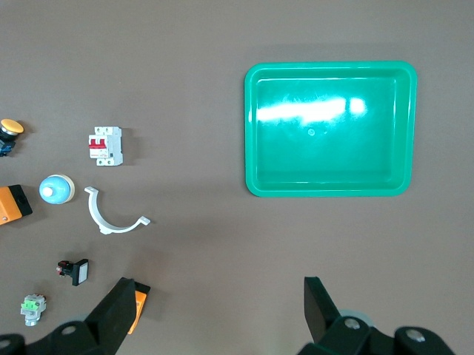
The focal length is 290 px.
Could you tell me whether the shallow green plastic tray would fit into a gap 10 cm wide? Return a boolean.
False

